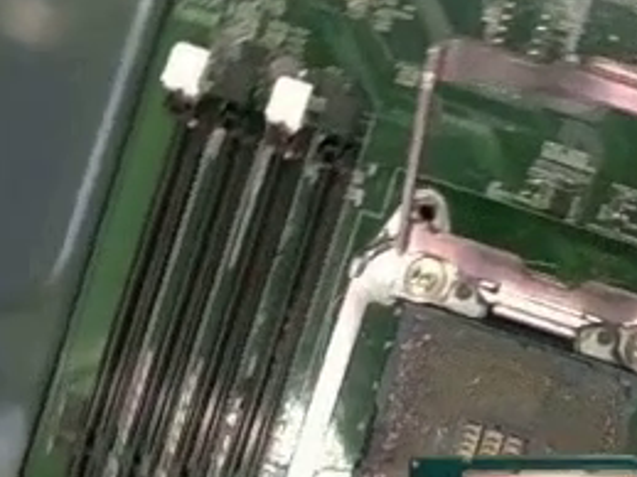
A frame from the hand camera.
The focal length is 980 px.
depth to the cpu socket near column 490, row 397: 19.5cm.
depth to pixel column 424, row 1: 19.8cm.
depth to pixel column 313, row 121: 19.2cm.
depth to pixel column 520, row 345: 19.3cm.
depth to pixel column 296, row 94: 18.6cm.
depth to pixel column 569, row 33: 19.3cm.
